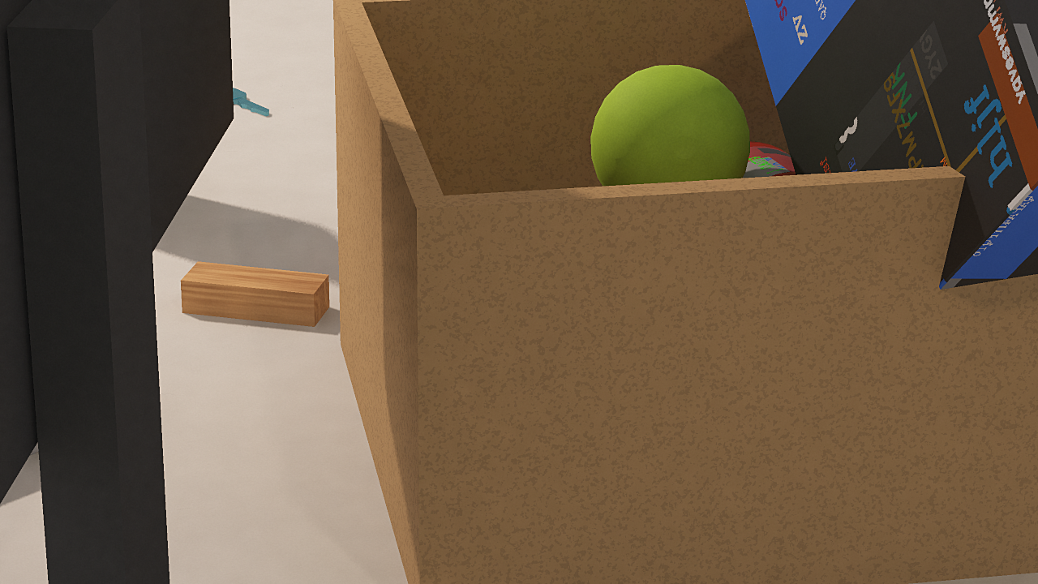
distance camera the block at (255, 294)
Give it in meters. Roughly is fine. Leave out the unit.
1.2

